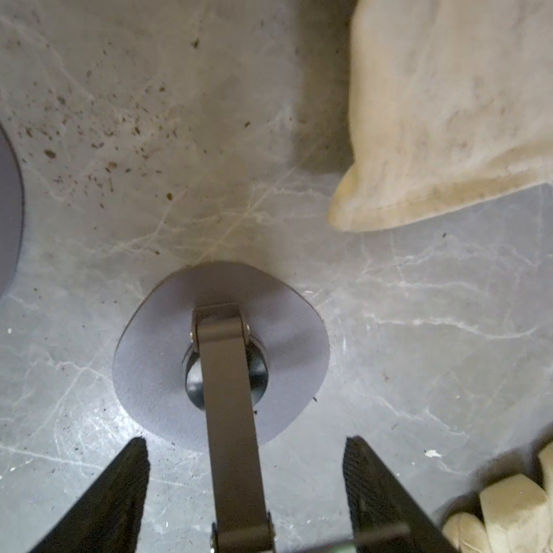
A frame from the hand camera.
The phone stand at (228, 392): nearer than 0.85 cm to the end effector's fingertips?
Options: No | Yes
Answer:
No
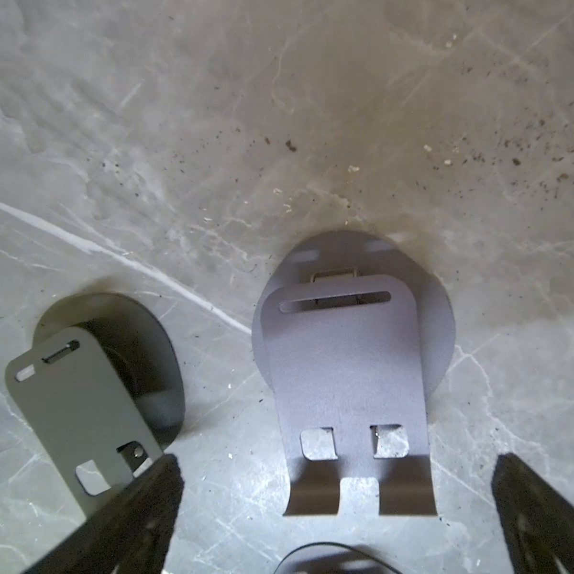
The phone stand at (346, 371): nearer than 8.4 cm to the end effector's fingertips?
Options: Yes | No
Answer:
Yes
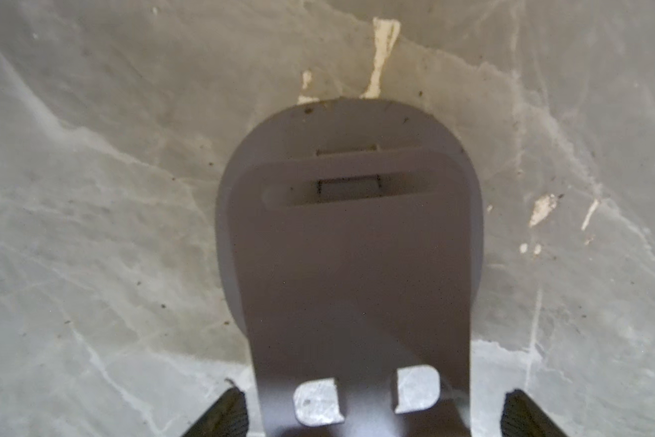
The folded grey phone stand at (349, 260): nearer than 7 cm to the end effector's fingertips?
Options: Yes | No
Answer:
Yes
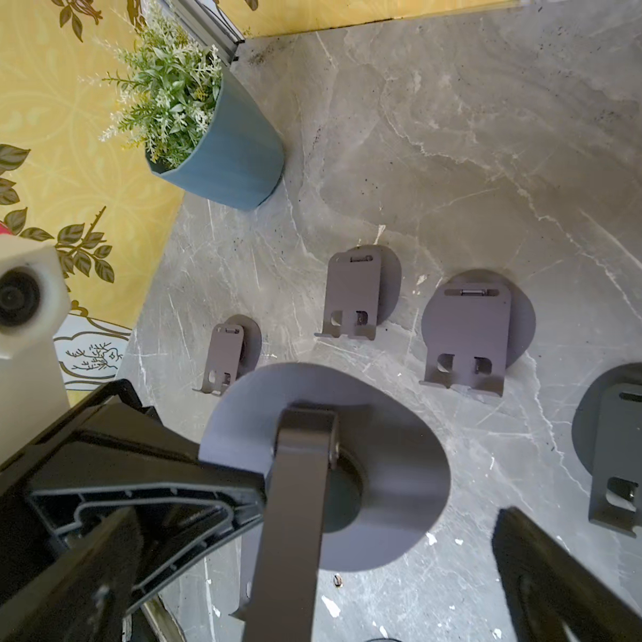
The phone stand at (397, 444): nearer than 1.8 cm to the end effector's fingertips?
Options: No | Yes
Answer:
No
